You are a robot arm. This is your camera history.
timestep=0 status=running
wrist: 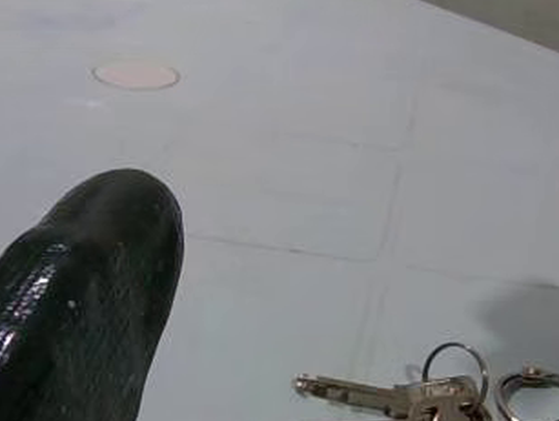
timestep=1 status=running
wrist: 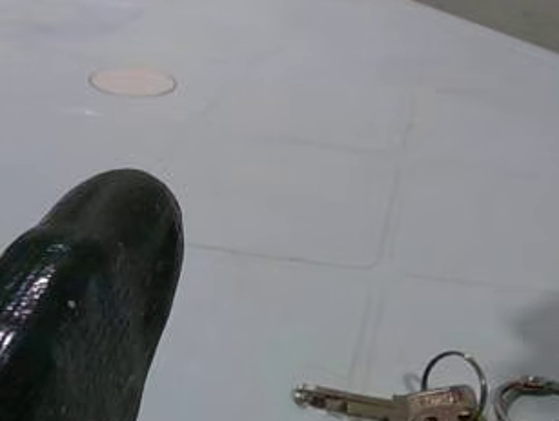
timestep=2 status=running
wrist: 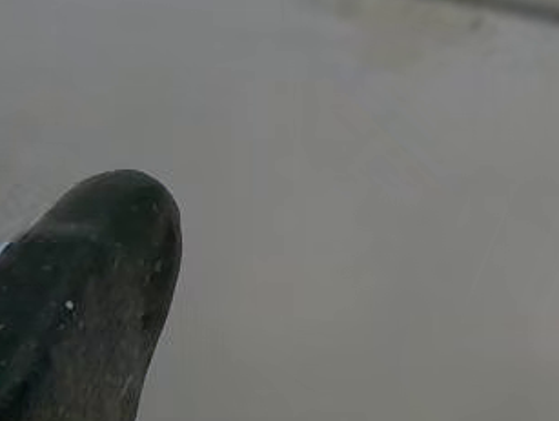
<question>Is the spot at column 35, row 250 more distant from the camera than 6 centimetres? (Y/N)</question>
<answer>Y</answer>
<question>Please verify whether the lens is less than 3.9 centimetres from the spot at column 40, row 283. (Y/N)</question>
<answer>N</answer>
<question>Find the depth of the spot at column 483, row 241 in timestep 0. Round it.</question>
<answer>about 31 centimetres</answer>
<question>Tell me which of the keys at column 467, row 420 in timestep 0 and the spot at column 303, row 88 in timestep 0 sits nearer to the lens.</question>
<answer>the keys at column 467, row 420 in timestep 0</answer>
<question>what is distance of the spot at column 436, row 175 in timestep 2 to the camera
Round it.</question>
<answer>about 49 centimetres</answer>
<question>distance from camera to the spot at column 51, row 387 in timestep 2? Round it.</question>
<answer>about 7 centimetres</answer>
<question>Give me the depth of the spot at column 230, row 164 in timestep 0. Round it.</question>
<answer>about 35 centimetres</answer>
